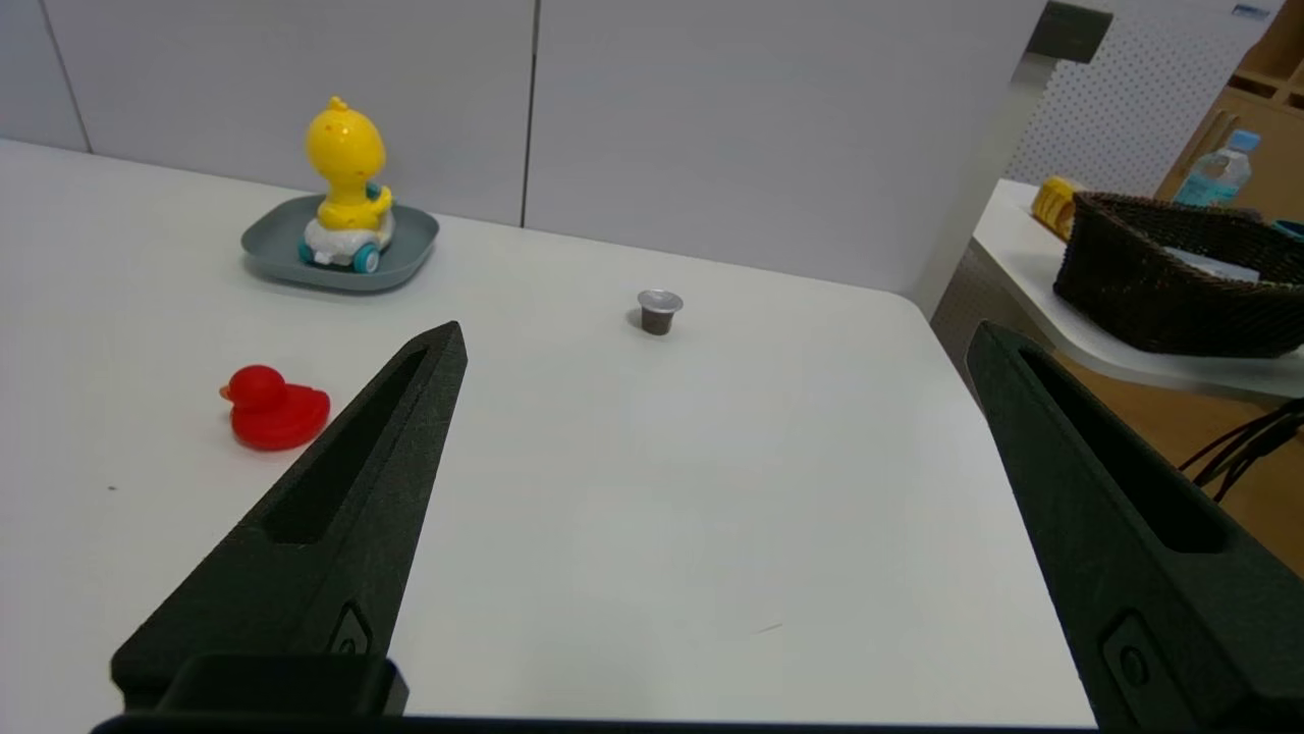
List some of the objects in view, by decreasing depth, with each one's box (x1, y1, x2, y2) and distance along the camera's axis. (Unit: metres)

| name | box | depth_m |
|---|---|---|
| yellow object | [1032, 176, 1083, 241] | 0.959 |
| clear plastic bottle | [1174, 129, 1260, 206] | 0.956 |
| dark brown wicker basket | [1054, 193, 1304, 358] | 0.679 |
| gray plate | [241, 195, 439, 292] | 0.519 |
| small metallic coffee capsule | [638, 290, 684, 335] | 0.516 |
| yellow duck toy | [300, 97, 393, 273] | 0.503 |
| yellow object | [306, 97, 392, 230] | 0.473 |
| red rubber duck | [219, 365, 330, 451] | 0.359 |

